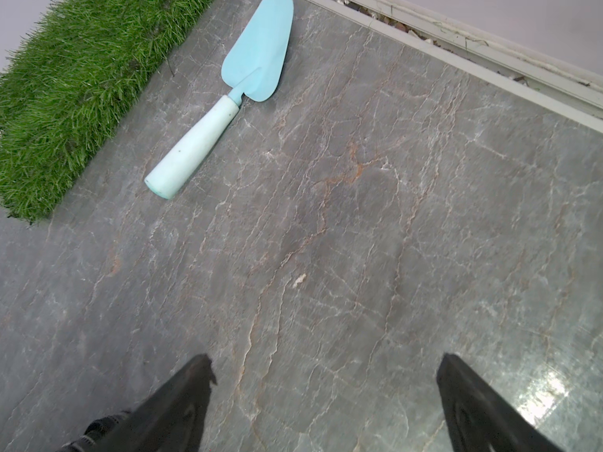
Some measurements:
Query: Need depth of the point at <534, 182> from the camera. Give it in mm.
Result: Roughly 152 mm.
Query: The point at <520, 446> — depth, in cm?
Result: Its depth is about 5.9 cm.
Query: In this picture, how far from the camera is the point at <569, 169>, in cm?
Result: Looks like 14.6 cm.
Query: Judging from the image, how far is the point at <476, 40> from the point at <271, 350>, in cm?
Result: Best guess: 26.2 cm.
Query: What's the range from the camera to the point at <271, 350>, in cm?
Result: Roughly 20.1 cm from the viewpoint.
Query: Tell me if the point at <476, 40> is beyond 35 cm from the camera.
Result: no
